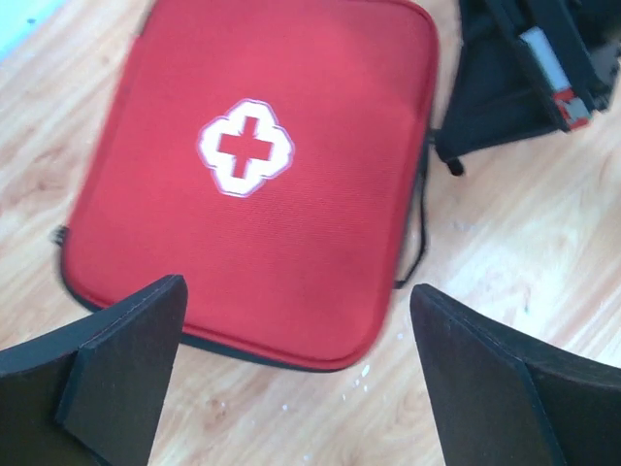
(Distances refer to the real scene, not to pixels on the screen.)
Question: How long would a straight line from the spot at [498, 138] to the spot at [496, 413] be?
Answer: It's about 18.7 centimetres.

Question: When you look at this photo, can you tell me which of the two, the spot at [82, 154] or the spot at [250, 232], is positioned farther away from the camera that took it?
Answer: That would be the spot at [82, 154].

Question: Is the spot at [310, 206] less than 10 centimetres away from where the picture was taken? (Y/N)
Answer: N.

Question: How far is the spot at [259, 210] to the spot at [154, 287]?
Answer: Around 14.0 centimetres, point to point.

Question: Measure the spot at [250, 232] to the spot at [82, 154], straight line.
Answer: Estimated: 24.5 centimetres.

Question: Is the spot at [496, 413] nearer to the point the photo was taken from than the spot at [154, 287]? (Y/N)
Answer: Y.

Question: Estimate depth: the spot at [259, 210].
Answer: About 26.4 centimetres from the camera.

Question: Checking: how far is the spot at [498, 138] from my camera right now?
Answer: 23.5 centimetres from the camera.

